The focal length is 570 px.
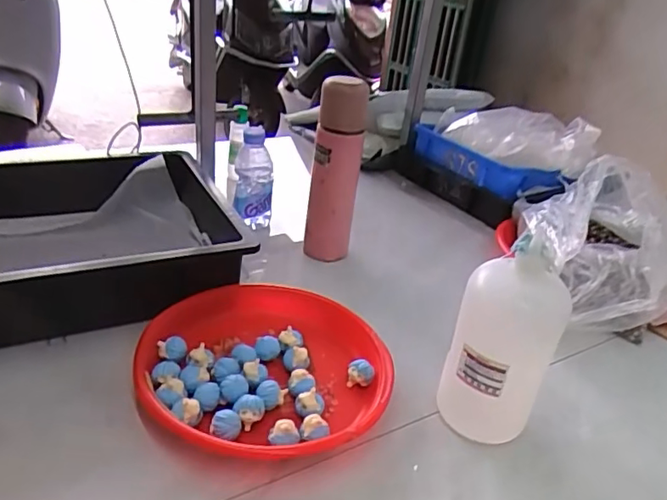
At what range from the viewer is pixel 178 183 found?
85.4 cm

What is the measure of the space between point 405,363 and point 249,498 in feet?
1.00

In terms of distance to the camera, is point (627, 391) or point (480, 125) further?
point (480, 125)

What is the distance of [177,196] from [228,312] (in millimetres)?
281

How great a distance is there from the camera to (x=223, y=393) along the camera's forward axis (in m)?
0.55

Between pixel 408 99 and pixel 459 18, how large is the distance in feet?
5.17

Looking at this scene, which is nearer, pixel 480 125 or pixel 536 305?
pixel 536 305

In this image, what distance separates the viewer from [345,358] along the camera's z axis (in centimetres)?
61.1

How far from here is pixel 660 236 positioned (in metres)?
0.67

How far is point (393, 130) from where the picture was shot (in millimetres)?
1142

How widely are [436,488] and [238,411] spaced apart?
19.1cm

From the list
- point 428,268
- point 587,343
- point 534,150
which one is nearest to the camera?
point 587,343

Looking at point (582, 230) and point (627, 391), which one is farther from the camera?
point (582, 230)

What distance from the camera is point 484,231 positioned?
95.2 cm

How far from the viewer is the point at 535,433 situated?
577 mm

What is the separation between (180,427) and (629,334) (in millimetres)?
574

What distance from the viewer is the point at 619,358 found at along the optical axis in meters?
0.70

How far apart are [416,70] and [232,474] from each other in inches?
31.83

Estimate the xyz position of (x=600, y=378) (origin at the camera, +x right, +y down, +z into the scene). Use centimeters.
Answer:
(31.1, 15.0, 65.9)

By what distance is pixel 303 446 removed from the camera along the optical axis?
19.20 inches

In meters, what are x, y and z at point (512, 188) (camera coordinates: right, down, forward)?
(0.308, -0.106, 0.975)

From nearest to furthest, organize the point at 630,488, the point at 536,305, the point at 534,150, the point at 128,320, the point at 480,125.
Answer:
the point at 536,305
the point at 630,488
the point at 128,320
the point at 534,150
the point at 480,125

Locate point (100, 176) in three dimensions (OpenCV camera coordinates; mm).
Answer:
(-332, -105, 805)
